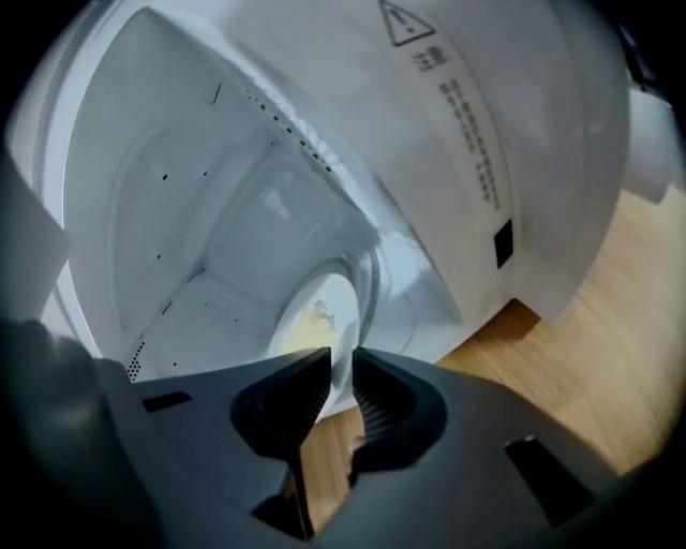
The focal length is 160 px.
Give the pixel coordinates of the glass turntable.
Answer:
(372,282)

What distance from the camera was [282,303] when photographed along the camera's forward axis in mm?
285
